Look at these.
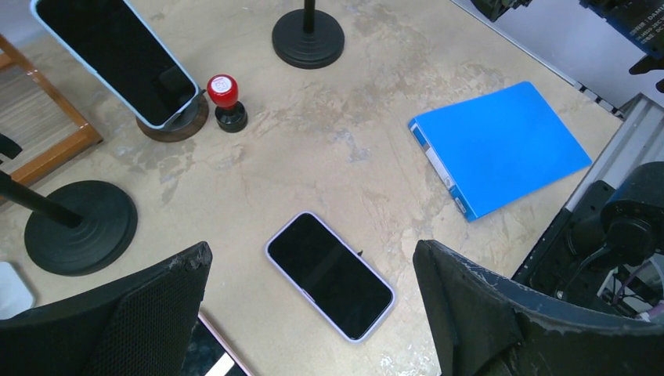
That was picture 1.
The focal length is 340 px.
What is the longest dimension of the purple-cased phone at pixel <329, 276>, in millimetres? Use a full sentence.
At full length, the purple-cased phone at pixel <329, 276> measures close to 152 mm.
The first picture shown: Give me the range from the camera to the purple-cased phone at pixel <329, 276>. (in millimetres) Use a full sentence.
The camera's distance to the purple-cased phone at pixel <329, 276> comes out to 383 mm.
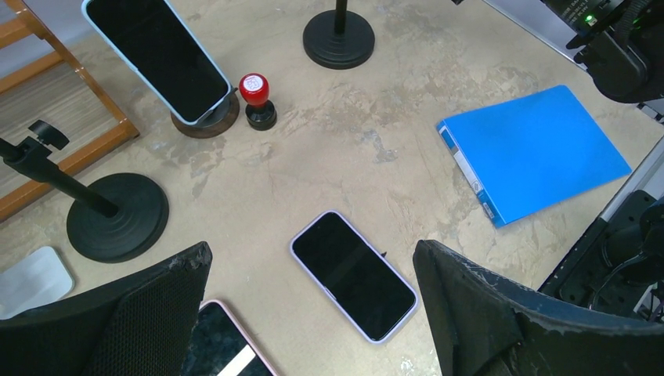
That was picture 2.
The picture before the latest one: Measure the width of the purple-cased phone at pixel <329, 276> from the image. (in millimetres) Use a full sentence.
The breadth of the purple-cased phone at pixel <329, 276> is about 76 mm.
